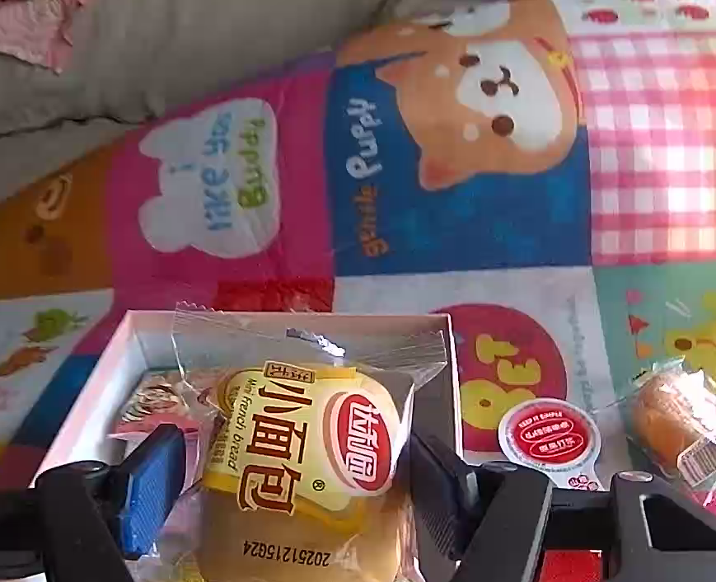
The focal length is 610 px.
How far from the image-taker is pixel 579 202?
1.427 ft

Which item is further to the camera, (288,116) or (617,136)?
(288,116)

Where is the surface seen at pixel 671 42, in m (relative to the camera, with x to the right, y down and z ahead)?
(0.255, -0.194, 0.416)

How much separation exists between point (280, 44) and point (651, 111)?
2.448 ft

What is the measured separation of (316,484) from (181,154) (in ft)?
1.398

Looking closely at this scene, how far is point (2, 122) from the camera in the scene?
1147mm

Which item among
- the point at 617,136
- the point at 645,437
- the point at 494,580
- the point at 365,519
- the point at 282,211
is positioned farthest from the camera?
the point at 282,211

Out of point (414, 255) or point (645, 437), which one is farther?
point (414, 255)

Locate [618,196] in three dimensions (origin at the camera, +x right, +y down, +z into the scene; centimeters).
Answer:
(19.6, -7.0, 42.9)

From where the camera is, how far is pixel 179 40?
1.019 metres

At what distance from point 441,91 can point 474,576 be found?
0.428 m

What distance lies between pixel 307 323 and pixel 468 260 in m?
0.160

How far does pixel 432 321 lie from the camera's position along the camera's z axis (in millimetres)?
343

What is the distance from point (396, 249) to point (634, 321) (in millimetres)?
186

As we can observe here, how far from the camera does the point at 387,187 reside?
45.6cm

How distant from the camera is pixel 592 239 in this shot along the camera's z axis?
0.440m

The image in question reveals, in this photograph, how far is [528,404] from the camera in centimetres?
35.6

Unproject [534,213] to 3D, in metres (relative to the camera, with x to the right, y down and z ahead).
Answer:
(0.132, -0.057, 0.443)

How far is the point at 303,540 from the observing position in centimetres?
11.3

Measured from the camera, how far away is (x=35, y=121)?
113.8 centimetres

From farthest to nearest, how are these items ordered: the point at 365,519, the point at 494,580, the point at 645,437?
1. the point at 645,437
2. the point at 365,519
3. the point at 494,580

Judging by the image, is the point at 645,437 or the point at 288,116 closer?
the point at 645,437

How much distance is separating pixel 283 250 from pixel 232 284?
0.173ft
